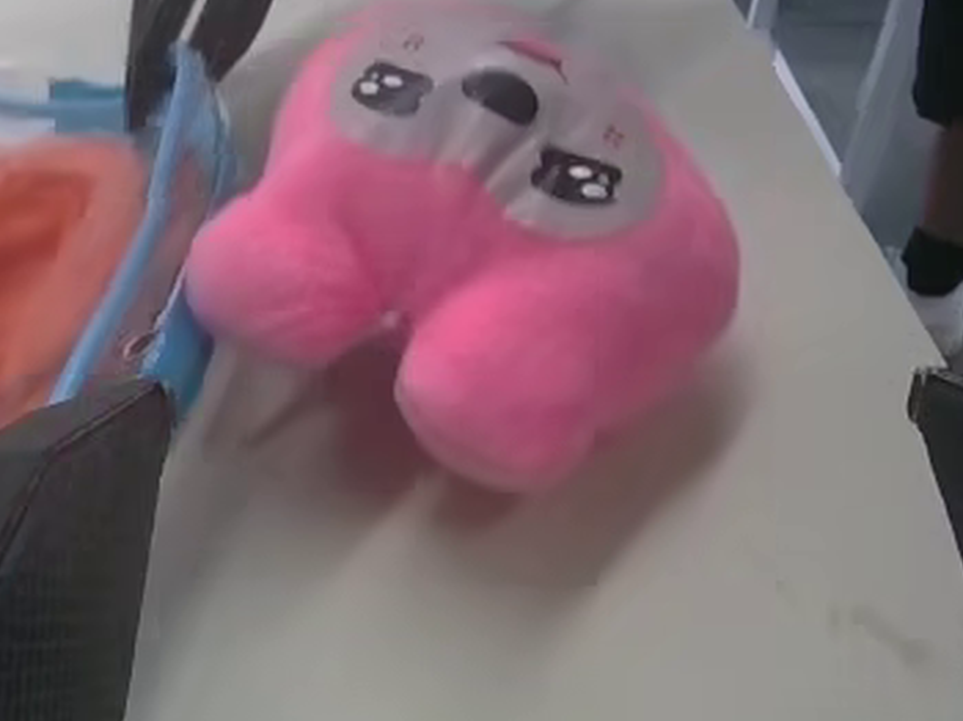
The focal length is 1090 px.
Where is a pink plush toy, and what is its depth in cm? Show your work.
Location: (469, 194)
Opposite edges: (279, 118), (688, 371)
Span in the image = sqrt((688 - 279)^2 + (371 - 118)^2) = 481 px
True span: about 8.7 cm
Depth = focal length * true span / span in the image = 1090 * 8.7 / 481 = 19.7 cm
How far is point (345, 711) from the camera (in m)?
0.15
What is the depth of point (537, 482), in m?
0.18
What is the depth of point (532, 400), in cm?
17.1
